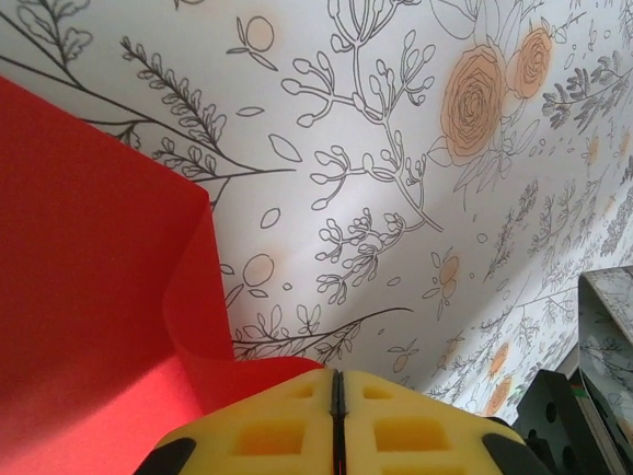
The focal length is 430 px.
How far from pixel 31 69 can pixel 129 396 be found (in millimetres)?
67

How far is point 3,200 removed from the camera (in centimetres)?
6.4

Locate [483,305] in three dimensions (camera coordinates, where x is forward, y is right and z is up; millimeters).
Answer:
(208, 82, -34)

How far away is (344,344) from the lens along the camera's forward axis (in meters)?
0.14

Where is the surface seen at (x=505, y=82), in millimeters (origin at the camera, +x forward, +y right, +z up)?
(156, 71, 58)

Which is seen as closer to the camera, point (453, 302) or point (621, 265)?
point (453, 302)

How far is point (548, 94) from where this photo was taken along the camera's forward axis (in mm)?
182

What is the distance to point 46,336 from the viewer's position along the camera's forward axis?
0.08 metres

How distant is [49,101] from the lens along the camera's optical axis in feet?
0.23

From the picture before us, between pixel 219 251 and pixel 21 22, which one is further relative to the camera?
pixel 219 251

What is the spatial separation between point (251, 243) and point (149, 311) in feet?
0.09

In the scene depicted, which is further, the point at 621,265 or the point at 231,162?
the point at 621,265

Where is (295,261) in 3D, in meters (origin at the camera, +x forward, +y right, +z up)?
(0.116, -0.006, -0.006)

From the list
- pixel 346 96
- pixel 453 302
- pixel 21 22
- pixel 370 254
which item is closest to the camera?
pixel 21 22

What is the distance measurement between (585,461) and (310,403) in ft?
0.33

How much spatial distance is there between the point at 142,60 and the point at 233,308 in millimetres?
60

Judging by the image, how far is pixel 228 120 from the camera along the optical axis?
0.299ft

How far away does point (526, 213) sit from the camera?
0.677ft

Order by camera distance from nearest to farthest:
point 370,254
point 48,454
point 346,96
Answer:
point 48,454
point 346,96
point 370,254

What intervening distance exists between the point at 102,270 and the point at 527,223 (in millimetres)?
197

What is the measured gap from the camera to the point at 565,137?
207 mm

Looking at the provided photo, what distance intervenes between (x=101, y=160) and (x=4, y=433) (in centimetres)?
5.3

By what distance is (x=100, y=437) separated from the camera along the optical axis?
0.307ft
